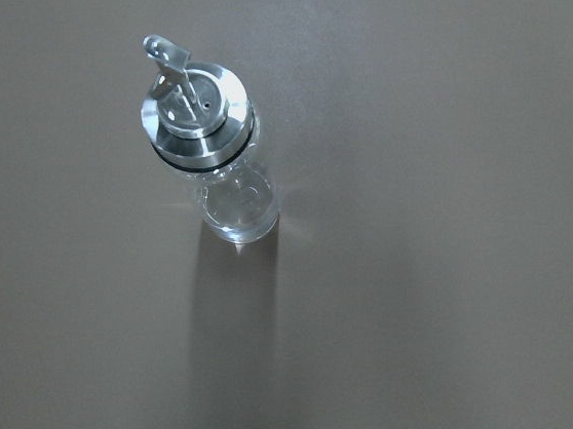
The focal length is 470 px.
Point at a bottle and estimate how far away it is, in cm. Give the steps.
Location: (199, 120)
Opposite edges: (161, 157), (253, 113)
Apparent span = √((253 - 161)² + (157 - 113)²) = 102 px
Real span ≈ 4.9 cm
Depth = focal length · real span / apparent span = 470 · 4.9 / 102 = 22.6 cm
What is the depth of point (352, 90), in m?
0.407
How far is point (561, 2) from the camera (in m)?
0.424
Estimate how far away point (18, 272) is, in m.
0.372
